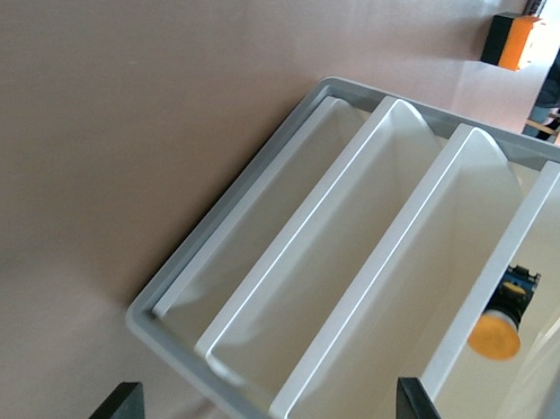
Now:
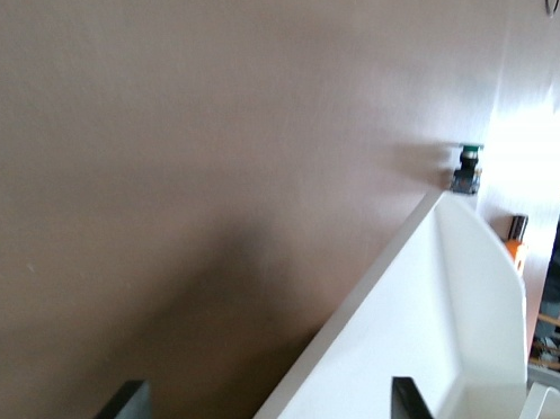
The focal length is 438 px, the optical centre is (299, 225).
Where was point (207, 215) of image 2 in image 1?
out of view
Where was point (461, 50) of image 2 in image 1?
out of view
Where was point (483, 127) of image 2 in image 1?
out of view
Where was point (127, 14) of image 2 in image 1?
out of view
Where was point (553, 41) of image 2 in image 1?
out of view
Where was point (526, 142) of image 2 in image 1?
out of view
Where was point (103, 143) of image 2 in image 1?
out of view
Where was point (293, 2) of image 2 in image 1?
out of view
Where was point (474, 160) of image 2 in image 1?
out of view
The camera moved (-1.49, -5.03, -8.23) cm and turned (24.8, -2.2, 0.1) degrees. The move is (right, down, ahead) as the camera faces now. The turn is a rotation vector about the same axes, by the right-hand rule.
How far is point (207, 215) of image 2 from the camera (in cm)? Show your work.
In image 1: out of view, so can't triangulate
Depth by eye ≈ 33.5 cm
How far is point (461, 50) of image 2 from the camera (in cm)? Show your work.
In image 1: out of view, so can't triangulate
Depth by eye ≈ 60.8 cm
